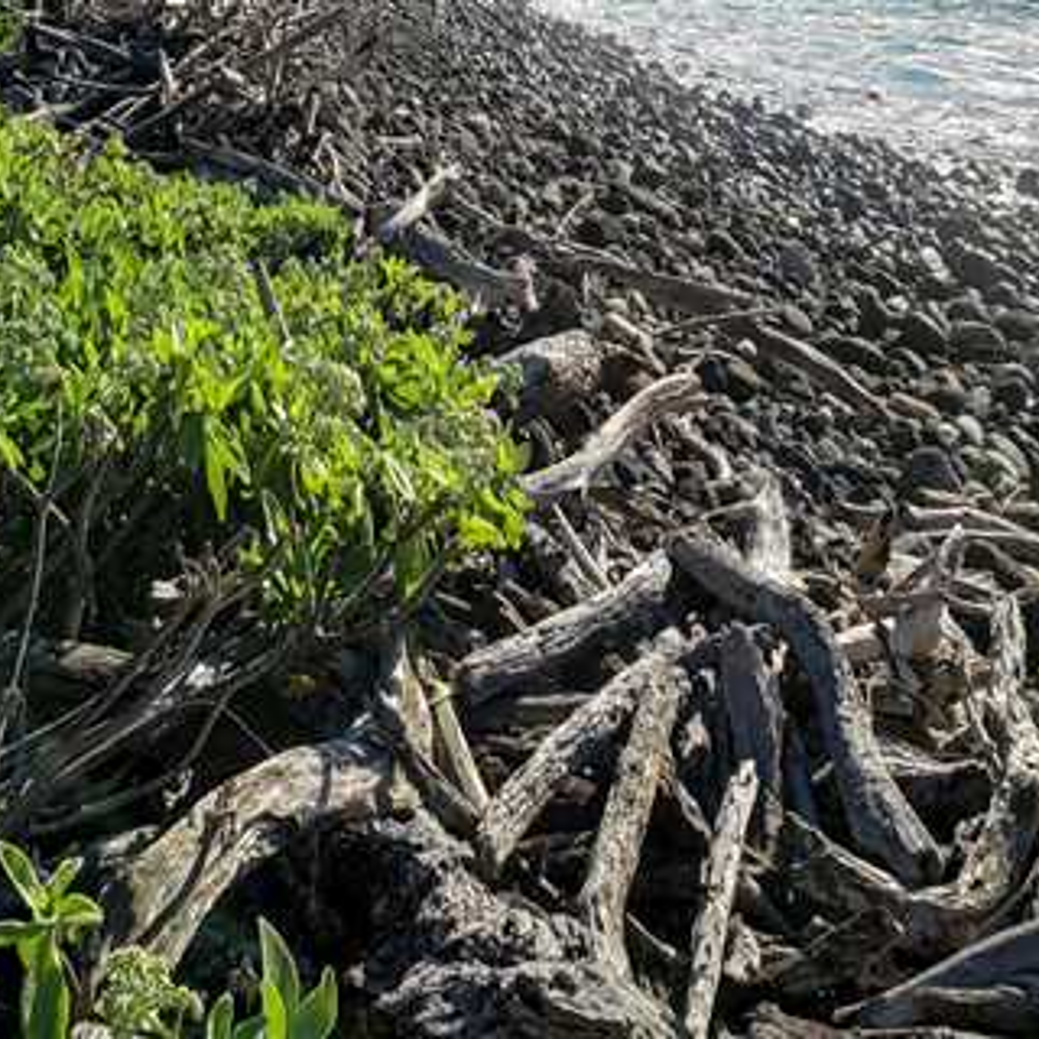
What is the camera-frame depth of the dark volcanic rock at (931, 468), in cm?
772.3
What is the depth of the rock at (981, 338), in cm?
1038.3
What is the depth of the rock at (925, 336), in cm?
1013.3
